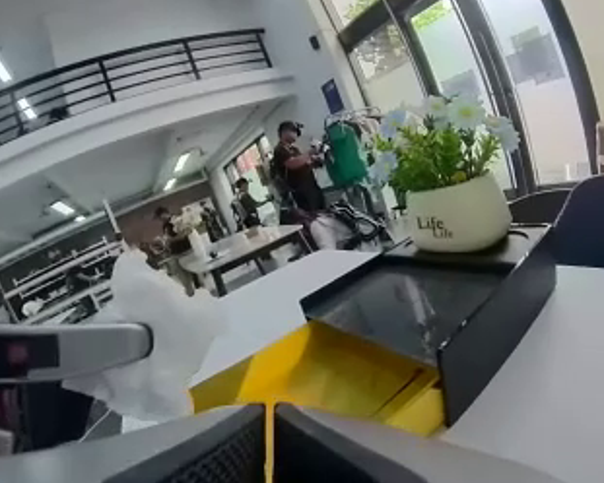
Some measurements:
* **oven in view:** false
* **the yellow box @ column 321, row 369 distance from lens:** 32 cm
